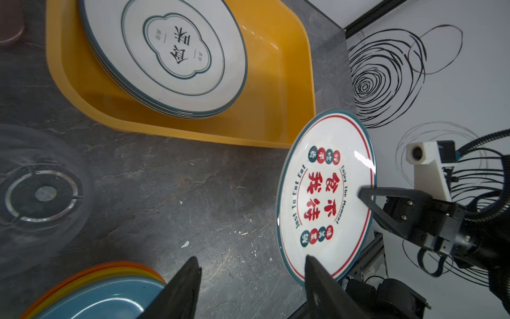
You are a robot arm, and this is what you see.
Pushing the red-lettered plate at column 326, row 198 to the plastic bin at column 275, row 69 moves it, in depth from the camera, farther
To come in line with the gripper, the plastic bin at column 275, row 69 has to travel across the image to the left.
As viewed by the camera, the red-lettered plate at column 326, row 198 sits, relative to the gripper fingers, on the right.
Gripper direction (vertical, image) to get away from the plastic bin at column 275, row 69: down.
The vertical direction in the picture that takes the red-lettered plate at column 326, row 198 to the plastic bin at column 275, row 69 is up.
